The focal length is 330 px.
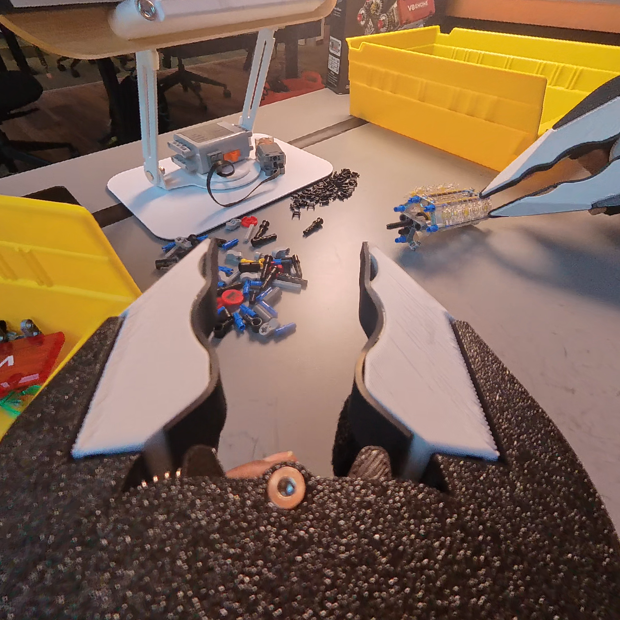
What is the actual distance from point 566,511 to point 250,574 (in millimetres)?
51

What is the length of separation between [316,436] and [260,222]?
205 mm

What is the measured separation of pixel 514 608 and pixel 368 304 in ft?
0.231

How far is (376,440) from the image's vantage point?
0.249 feet

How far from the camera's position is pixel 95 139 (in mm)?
2005

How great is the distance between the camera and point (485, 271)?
0.910 feet

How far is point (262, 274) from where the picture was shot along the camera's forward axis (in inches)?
10.03

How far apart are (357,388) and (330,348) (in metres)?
0.147

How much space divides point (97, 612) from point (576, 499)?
72mm

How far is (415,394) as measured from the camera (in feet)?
0.247

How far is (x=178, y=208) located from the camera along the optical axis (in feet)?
1.037

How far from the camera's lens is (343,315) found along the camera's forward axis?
242mm

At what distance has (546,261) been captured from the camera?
0.289 metres

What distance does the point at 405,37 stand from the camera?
49.7 centimetres

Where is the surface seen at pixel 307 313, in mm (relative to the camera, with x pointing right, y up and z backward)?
(-2, -2, -241)

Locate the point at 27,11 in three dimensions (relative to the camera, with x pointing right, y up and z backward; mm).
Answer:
(-150, 157, -152)

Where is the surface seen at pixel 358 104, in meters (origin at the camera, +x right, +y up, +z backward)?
(0.075, 0.321, -0.489)
